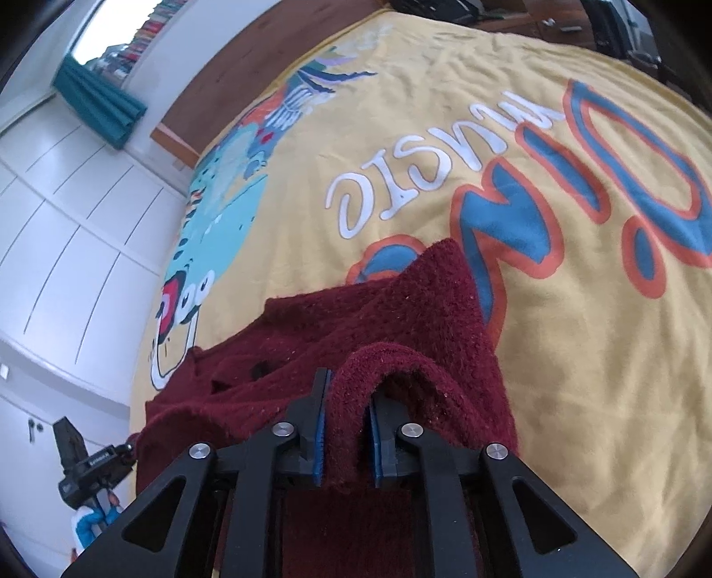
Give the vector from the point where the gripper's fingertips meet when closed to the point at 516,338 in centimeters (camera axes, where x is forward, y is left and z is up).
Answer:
(0.0, -8.9, 1.8)

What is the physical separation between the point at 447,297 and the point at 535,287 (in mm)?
56

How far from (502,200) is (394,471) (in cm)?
18.2

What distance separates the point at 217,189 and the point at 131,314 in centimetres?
77.9

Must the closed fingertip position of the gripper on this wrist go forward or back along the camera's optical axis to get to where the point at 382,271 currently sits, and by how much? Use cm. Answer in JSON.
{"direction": "forward", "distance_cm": 7.8}

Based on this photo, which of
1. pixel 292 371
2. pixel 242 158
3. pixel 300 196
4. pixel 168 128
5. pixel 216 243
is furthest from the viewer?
pixel 168 128

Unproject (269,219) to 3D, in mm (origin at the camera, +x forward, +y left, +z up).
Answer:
(382, 121, 125)

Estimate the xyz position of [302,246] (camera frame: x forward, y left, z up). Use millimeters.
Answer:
(287, 51, 61)

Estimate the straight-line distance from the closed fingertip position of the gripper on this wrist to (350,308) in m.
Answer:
0.069

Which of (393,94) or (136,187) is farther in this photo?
(136,187)

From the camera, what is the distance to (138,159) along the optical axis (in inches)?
49.76

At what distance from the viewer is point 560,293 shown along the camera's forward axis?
120 millimetres

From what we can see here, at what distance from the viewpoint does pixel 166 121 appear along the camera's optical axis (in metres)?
1.088

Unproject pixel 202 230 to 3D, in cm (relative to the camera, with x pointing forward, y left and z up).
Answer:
(66.3, 41.0, 20.4)

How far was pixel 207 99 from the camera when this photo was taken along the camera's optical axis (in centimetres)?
105.7

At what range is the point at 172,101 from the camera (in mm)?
1023

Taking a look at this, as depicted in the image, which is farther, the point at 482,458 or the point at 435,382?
the point at 435,382

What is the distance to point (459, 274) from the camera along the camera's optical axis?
137 mm

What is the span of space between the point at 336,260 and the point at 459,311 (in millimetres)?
141

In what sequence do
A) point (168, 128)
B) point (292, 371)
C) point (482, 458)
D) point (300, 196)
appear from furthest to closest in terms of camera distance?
point (168, 128)
point (300, 196)
point (292, 371)
point (482, 458)

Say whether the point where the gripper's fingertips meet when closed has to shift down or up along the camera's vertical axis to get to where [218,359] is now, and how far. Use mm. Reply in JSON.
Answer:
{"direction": "down", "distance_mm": 26}

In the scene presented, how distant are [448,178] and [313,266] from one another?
0.487ft

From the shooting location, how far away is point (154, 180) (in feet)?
4.570

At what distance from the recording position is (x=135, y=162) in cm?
124.7

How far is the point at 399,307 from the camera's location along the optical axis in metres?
0.147

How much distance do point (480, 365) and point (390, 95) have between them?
0.474 metres

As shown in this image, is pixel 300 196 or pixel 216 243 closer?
pixel 300 196
